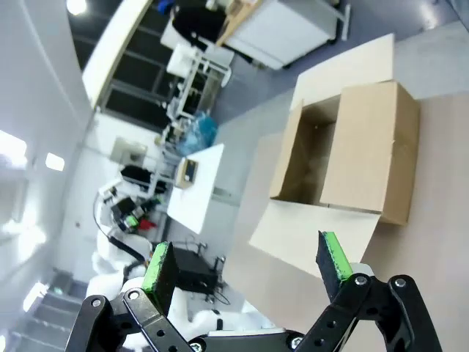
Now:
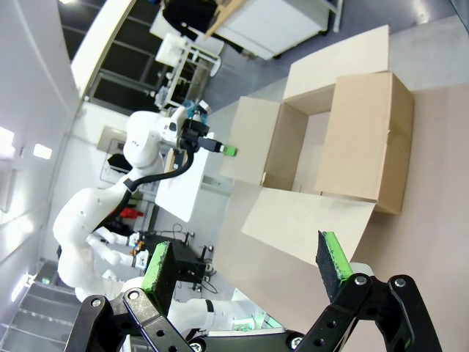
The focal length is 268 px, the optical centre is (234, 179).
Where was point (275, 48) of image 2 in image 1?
[285, 58]
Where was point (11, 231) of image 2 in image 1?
[23, 241]
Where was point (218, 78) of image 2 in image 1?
[229, 88]
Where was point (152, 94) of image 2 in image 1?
[163, 105]
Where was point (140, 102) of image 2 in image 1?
[152, 113]
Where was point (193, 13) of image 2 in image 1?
[203, 23]
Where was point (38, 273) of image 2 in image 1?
[51, 283]
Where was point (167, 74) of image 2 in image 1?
[178, 85]
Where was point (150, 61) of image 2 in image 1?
[161, 71]
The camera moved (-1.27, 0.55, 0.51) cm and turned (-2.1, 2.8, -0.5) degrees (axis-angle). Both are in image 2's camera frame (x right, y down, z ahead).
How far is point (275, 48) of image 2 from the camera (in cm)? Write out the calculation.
Match in image 1: (285, 58)
Lens distortion: too large to triangulate
Depth by eye ~ 268.3 cm
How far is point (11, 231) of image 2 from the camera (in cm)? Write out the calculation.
Match in image 1: (23, 241)
Lens distortion: too large to triangulate
Depth by eye ~ 230.1 cm
